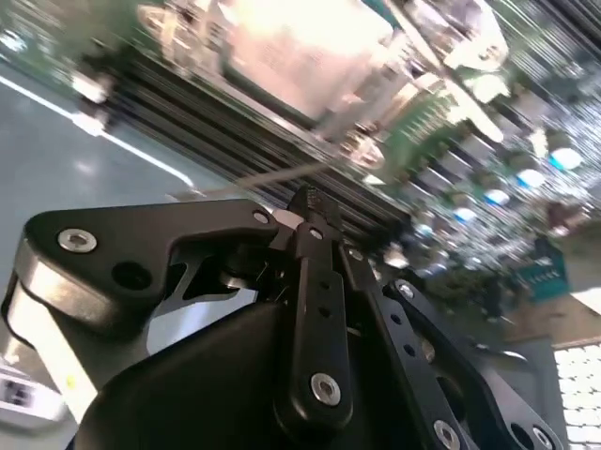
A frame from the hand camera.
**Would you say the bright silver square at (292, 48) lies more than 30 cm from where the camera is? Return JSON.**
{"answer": false}

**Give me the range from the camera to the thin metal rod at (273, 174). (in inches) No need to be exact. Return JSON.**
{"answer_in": 7}

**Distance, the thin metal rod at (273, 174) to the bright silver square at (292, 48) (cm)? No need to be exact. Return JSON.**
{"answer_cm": 7}

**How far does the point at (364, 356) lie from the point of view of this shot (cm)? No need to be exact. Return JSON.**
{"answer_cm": 9}

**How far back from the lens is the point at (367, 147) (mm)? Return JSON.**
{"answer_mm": 146}

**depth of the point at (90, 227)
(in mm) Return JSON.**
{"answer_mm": 74}

